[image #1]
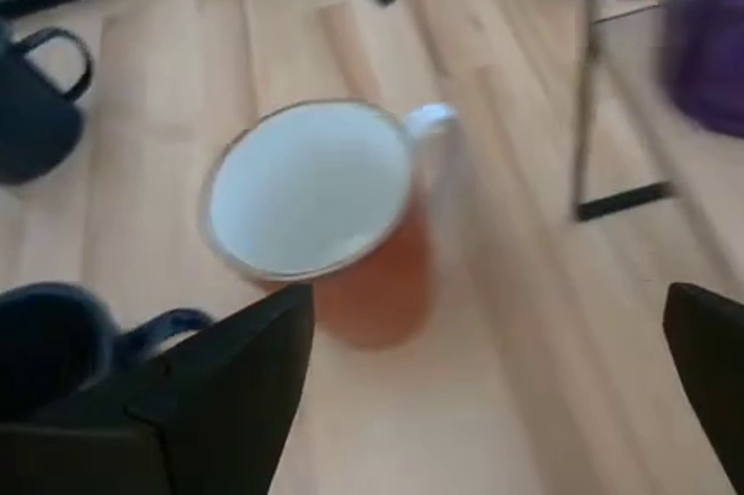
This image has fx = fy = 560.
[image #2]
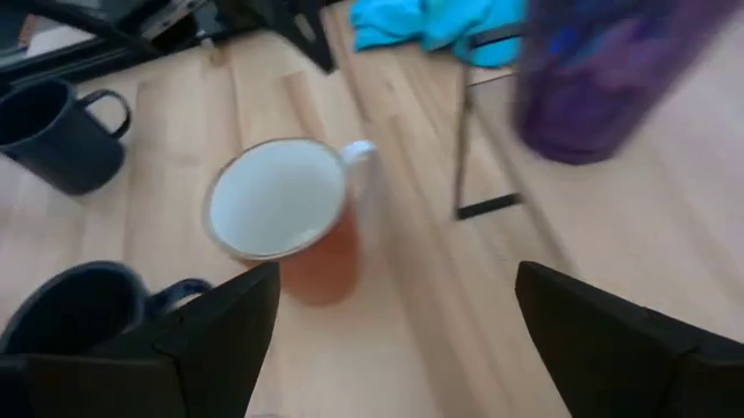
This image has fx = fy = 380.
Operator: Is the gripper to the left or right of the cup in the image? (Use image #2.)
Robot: right
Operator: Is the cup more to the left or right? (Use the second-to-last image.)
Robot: left
